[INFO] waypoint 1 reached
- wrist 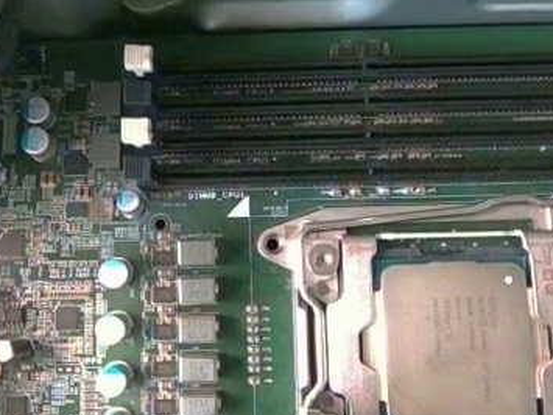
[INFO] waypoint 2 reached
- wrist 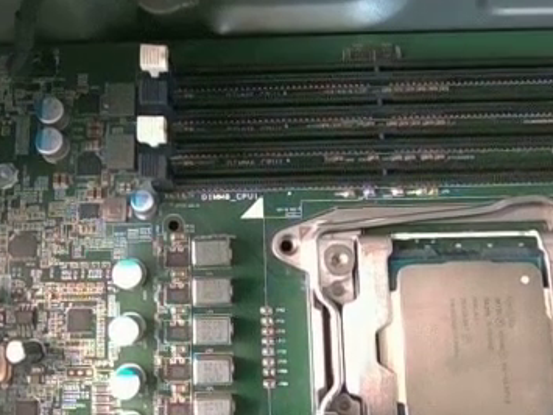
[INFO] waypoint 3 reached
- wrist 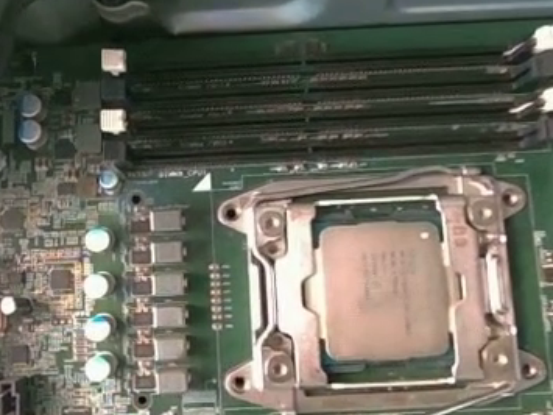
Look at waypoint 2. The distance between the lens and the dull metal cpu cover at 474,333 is 0.17 m.
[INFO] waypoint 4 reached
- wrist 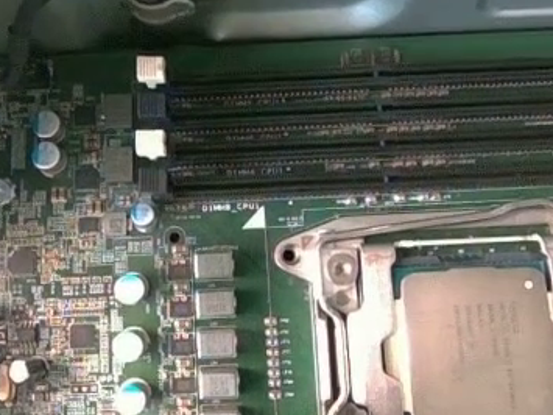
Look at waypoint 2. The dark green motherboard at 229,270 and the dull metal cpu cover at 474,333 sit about 0.07 m from each other.
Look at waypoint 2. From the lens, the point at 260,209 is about 0.18 m away.
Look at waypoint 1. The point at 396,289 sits 0.17 m from the camera.
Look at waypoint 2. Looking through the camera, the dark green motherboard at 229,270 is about 0.17 m away.
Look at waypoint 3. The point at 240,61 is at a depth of 0.21 m.
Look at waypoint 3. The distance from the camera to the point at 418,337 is 0.20 m.
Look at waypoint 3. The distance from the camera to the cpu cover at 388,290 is 0.20 m.
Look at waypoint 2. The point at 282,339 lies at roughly 0.17 m from the camera.
